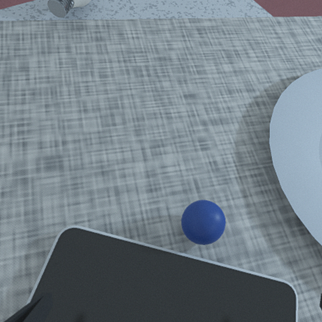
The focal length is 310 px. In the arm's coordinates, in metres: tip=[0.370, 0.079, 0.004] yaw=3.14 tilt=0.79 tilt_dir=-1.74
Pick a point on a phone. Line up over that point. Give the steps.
Phone: at (157, 297)
Where the gripper would land if lowered straight down: (168, 311)
Gap right in the image: about -0.007 m
Gap up in the image: about 0.008 m
Image right, in the arm's axes = (cos(yaw), sin(yaw)) = (cos(3.14), sin(3.14)) = (-1.000, 0.002)
Image up, in the arm's axes = (-sin(yaw), cos(yaw)) = (-0.002, -1.000)
Move = gap right * image right + gap up * image up = -0.007 * (-1.000, 0.002) + 0.008 * (-0.002, -1.000) = (0.007, -0.008) m
Goal = tip + move = (0.370, 0.079) + (0.007, -0.008) = (0.377, 0.071) m
Distance to move = sqrt(0.007^2 + (-0.008)^2) = 0.011 m
Already lined up (within 0.02 m)? 0.011 < 0.02, so yes
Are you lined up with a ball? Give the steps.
Ball: at (203, 222)
Where the gripper would land if lowered straight down: (168, 311)
Gap right in the image: about 0.017 m
Gap up in the image: about 0.048 m
Image right, in the arm's axes = (cos(yaw), sin(yaw)) = (cos(3.14), sin(3.14)) = (-1.000, 0.002)
Image up, in the arm's axes = (-sin(yaw), cos(yaw)) = (-0.002, -1.000)
Move = gap right * image right + gap up * image up = 0.017 * (-1.000, 0.002) + 0.048 * (-0.002, -1.000) = (-0.017, -0.048) m
Goal = tip + move = (0.370, 0.079) + (-0.017, -0.048) = (0.353, 0.031) m
Distance to move = sqrt((-0.017)^2 + (-0.048)^2) = 0.051 m
Lined up (within 0.02 m)? 0.051 >= 0.02, so no
